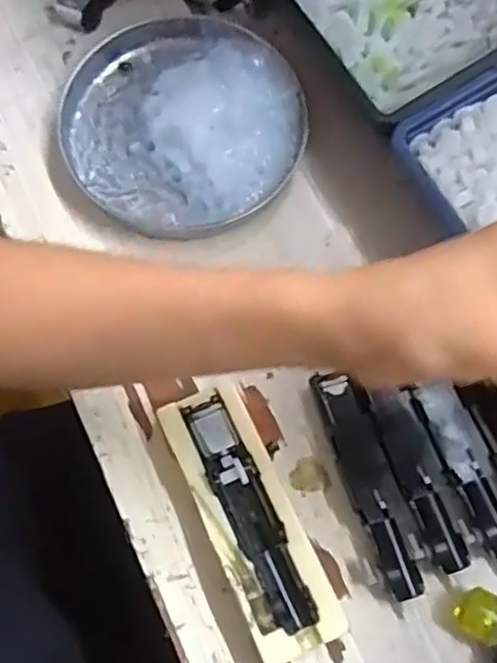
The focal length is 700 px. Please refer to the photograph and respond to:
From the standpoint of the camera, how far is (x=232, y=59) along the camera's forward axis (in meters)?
0.436

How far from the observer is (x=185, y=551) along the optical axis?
35.9 cm

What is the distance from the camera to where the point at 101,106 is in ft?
1.461

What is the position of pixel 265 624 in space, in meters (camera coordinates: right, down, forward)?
(0.008, 0.143, 0.334)

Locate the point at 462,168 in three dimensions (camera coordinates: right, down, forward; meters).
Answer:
(0.110, -0.084, 0.375)

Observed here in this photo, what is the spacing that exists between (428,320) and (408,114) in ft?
0.613

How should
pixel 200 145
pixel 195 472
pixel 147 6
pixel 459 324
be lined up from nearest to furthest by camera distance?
pixel 459 324 < pixel 195 472 < pixel 200 145 < pixel 147 6

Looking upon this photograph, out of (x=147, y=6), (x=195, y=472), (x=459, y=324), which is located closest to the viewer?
(x=459, y=324)

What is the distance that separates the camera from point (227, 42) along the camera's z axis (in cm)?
44.8

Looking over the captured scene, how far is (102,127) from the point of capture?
0.441m

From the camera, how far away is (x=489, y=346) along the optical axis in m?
0.234

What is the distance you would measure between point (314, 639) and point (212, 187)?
0.834ft

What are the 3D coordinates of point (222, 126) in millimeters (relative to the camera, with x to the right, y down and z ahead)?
(-16, -119, 415)

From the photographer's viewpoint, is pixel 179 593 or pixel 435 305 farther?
pixel 179 593

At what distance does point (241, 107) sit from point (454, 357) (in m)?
0.241

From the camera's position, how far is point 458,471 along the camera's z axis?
0.361m

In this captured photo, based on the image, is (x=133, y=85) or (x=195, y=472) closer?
(x=195, y=472)

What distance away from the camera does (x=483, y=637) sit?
1.096 feet

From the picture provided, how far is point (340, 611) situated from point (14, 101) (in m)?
0.357

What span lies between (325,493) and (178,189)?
0.198 meters

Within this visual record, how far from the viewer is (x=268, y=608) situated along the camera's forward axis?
0.336 meters

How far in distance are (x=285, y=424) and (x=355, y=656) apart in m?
0.123

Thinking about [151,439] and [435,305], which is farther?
[151,439]
